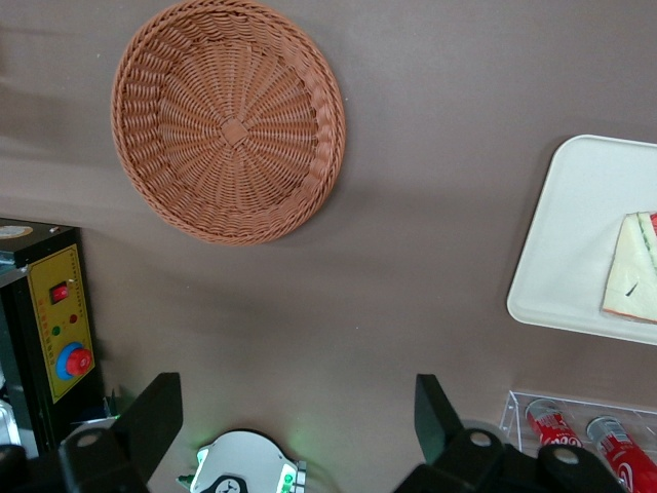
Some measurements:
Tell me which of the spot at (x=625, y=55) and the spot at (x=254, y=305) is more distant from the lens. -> the spot at (x=254, y=305)
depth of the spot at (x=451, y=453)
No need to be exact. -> 99 mm
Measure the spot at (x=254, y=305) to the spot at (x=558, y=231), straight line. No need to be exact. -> 452 mm
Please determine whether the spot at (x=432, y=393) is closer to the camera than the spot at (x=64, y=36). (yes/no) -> yes
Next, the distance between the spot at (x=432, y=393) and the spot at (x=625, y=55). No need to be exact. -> 522 mm
